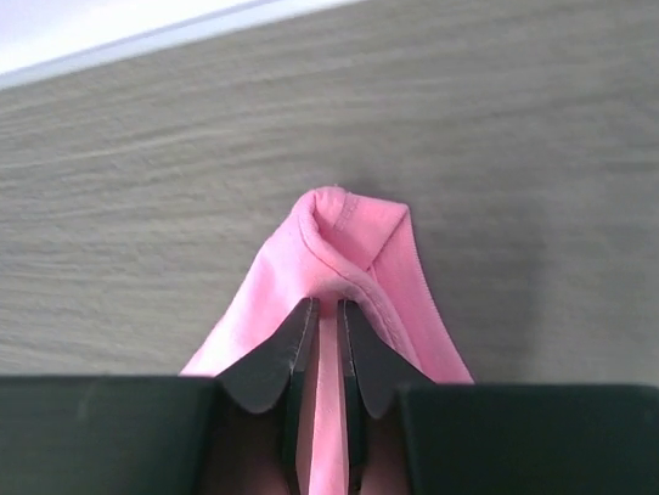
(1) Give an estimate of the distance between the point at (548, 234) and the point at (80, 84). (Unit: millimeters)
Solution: About 210 mm.
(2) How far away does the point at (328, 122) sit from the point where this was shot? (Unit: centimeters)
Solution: Roughly 15.8 cm from the viewpoint.
